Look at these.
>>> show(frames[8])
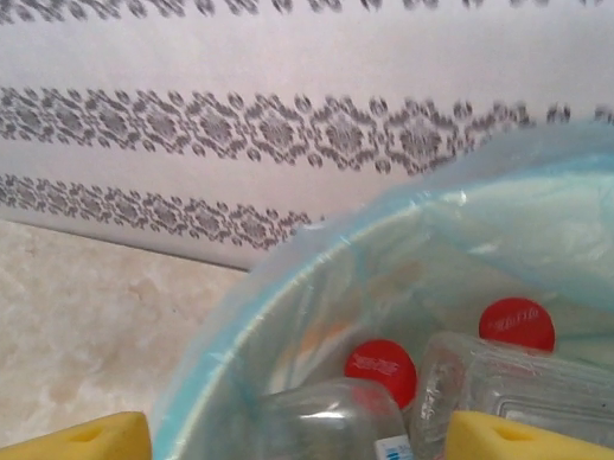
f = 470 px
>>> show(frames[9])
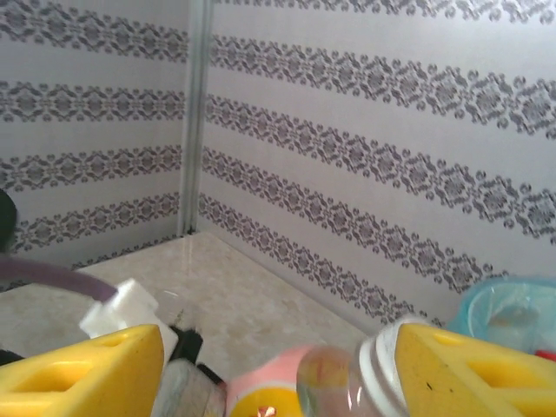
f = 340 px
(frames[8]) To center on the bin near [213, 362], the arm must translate left.
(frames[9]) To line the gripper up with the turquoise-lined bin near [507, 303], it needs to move 23.8 centimetres to the right.
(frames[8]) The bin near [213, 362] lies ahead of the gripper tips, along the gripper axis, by 5.6 centimetres.
